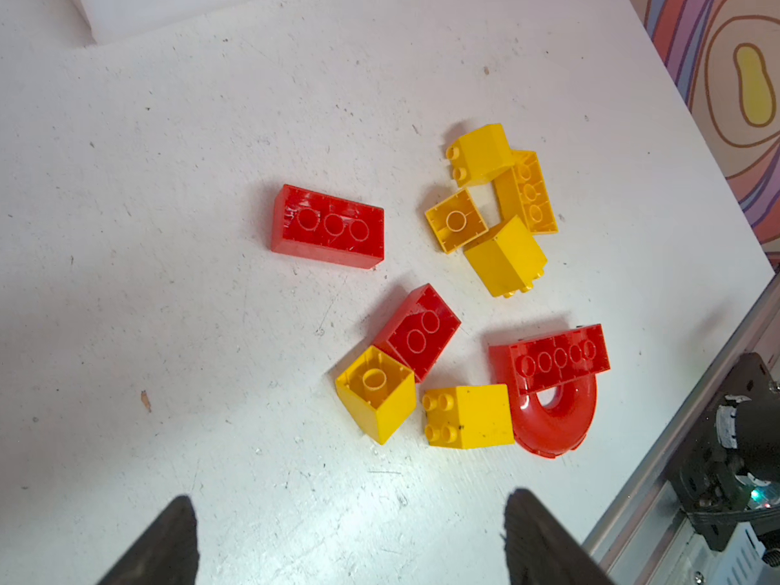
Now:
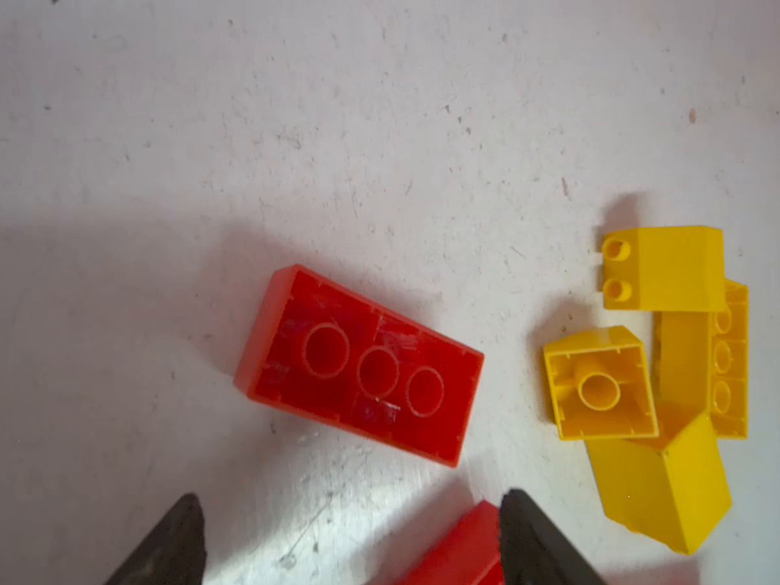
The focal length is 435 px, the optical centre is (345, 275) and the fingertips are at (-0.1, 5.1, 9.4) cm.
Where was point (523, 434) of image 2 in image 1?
[429, 260]
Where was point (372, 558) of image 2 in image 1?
[362, 328]
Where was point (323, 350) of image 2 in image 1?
[307, 218]
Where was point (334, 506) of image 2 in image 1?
[335, 305]
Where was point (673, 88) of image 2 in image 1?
[468, 58]
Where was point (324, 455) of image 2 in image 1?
[323, 282]
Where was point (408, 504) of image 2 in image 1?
[374, 301]
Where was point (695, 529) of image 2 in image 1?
[527, 274]
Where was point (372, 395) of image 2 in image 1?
[335, 234]
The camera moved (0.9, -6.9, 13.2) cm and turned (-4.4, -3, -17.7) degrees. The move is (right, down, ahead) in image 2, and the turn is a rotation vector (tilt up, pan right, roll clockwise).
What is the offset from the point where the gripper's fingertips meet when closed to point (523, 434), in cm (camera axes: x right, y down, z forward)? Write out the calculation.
In image 1: (429, 260)
Lens distortion: small
Corrected for the turn = (429, 260) rotated by (4.4, 3, 17.7) degrees = (459, 257)
Parallax in y = 257 − 434 = -177 px
Pixels from centre = 257 − 275 = -18 px
Depth = (focal length × move down − pixels from centre × move ahead) / parallax = (435 × (-6.9) − (-18) × 13.2) / (-177) = (-3001.5 − (-237.6)) / (-177) = -2763.9 / (-177) = 15.6 cm
Right of the camera ≈ 6.4 cm
Down from the camera ≈ 5.4 cm
From the fingertips = (right, down, depth) − fingertips = (6.4, 5.4, 15.6) − (-0.1, 5.1, 9.4) = (6.5, 0.3, 6.2) cm
Between the fingers? no
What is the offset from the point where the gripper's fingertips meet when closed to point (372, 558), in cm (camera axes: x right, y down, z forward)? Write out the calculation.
In image 1: (362, 328)
Lens distortion: small
Corrected for the turn = (362, 328) rotated by (4.4, 3, 17.7) degrees = (373, 301)
Parallax in y = 301 − 558 = -257 px
Pixels from centre = 301 − 275 = 26 px
Depth = (focal length × move down − pixels from centre × move ahead) / parallax = (435 × (-6.9) − 26 × 13.2) / (-257) = (-3001.5 − 343.2) / (-257) = -3344.7 / (-257) = 13.0 cm
Right of the camera ≈ 0.8 cm
Down from the camera ≈ 7.9 cm
From the fingertips = (right, down, depth) − fingertips = (0.8, 7.9, 13.0) − (-0.1, 5.1, 9.4) = (0.9, 2.8, 3.6) cm
Between the fingers? no
